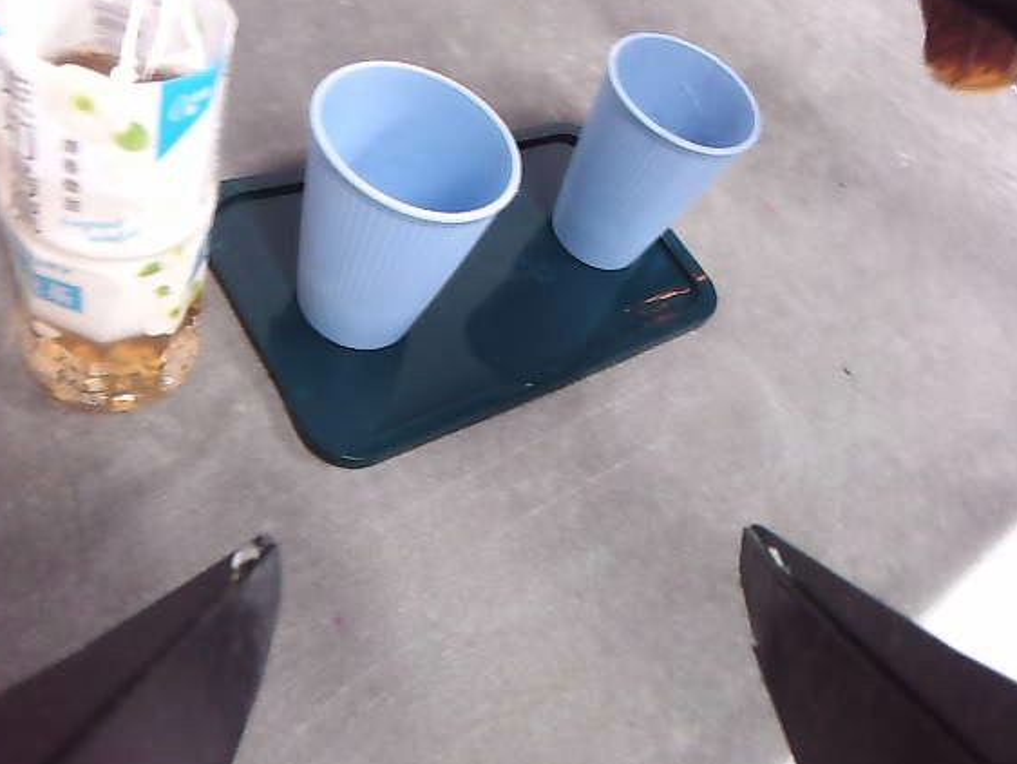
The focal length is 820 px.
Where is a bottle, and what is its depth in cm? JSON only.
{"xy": [104, 38], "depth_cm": 20.6}
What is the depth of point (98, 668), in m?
0.08
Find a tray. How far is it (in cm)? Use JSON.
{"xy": [525, 321], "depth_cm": 43.5}
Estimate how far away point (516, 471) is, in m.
0.39
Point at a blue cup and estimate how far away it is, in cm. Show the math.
Position in the image: (621, 189)
Edges: (621, 266), (700, 49)
Apparent size = √((700 − 621)² + (266 − 49)²) = 231 px
True size ≈ 12.3 cm
Depth = focal length × true size ÷ apparent size = 820 × 12.3 ÷ 231 = 43.7 cm
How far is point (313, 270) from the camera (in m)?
0.35
